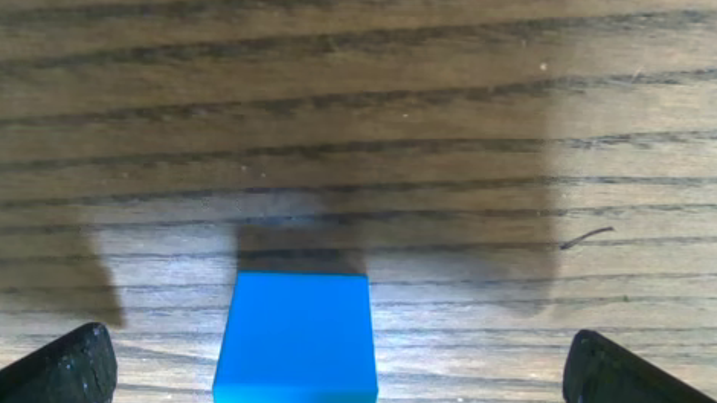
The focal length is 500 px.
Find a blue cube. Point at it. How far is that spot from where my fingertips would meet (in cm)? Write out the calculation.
Where the fingertips would meet: pixel (338, 353), depth ≈ 9.9 cm
Blue cube: pixel (296, 386), depth ≈ 7.6 cm
Ahead = object depth - fingertip depth = 7.6 - 9.9 = -2.3 cm
Right of the fingertips ≈ -0.6 cm
Down from the fingertips ≈ -0.2 cm
Straight-line distance = √(ahead² + right² + down²) = √((-2.3)² + (-0.6)² + (-0.2)²) = 2.4 cm
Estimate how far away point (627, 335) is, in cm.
11.1
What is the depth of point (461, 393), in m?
0.121
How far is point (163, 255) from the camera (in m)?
0.096
